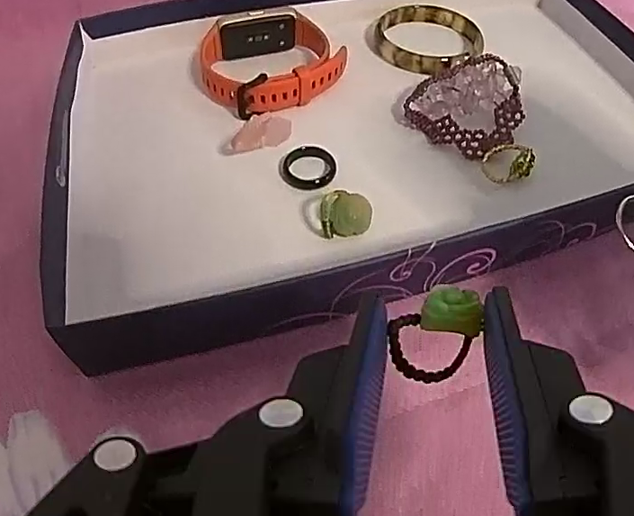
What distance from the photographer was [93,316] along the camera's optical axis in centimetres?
19.1

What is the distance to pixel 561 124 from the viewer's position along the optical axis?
25.0cm

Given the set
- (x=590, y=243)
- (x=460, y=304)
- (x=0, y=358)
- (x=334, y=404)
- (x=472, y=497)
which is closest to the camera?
(x=334, y=404)

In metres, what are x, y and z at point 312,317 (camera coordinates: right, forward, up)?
(-0.002, 0.185, -0.020)

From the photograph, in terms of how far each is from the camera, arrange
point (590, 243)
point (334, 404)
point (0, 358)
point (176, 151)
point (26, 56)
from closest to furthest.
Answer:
point (334, 404) < point (0, 358) < point (590, 243) < point (176, 151) < point (26, 56)

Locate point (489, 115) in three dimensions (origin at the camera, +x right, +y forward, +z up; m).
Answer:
(0.079, 0.241, 0.065)

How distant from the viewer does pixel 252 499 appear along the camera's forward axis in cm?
7.0

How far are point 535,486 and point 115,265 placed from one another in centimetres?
17.3

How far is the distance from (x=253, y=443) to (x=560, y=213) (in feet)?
0.473

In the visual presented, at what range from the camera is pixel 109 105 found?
0.847 ft

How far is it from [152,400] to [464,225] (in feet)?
0.441

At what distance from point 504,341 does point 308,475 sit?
0.045m

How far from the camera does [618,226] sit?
208 millimetres

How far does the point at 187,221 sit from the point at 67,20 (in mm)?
216

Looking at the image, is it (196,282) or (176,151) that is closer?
(196,282)

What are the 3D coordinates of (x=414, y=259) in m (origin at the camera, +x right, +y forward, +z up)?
(0.031, 0.174, -0.001)

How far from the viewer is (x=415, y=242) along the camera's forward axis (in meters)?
0.210

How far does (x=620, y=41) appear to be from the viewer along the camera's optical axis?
0.265 m

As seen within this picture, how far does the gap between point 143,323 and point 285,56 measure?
178mm

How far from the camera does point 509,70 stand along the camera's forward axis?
0.245 meters

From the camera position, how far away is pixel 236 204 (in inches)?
8.69

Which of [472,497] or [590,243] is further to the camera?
[590,243]

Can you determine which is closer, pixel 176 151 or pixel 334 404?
pixel 334 404
